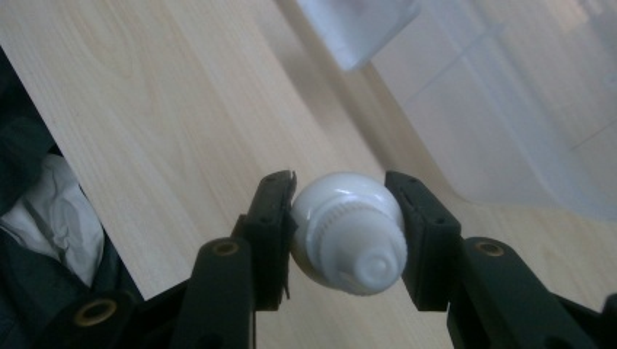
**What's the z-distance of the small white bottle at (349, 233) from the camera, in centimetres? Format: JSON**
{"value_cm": 7.0}

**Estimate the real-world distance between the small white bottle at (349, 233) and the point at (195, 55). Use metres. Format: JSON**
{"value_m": 0.197}

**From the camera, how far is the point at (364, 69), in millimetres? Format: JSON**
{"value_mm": 224}

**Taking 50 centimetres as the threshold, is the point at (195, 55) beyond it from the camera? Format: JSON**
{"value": false}

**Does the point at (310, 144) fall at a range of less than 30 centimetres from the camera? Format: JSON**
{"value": true}

